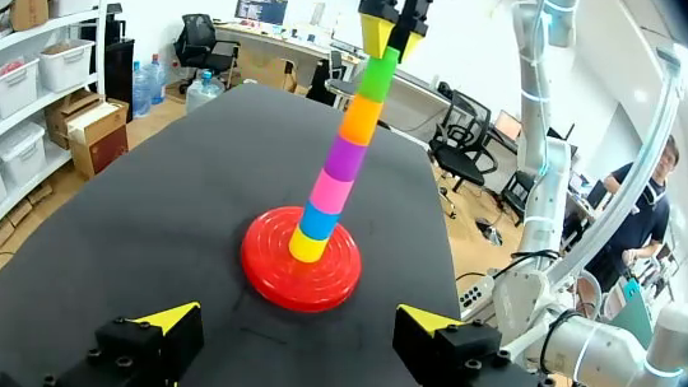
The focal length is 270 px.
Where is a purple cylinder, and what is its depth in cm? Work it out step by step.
Position in the image: (344, 161)
Opposite edges: (336, 180), (351, 143)
Span in the image = √((351 - 336)² + (180 - 143)²) = 40 px
True span ≈ 4.2 cm
Distance = focal length · true span / span in the image = 270 · 4.2 / 40 = 28.4 cm
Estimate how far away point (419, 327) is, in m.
0.089
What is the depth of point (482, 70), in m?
2.263
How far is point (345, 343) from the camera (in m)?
0.301
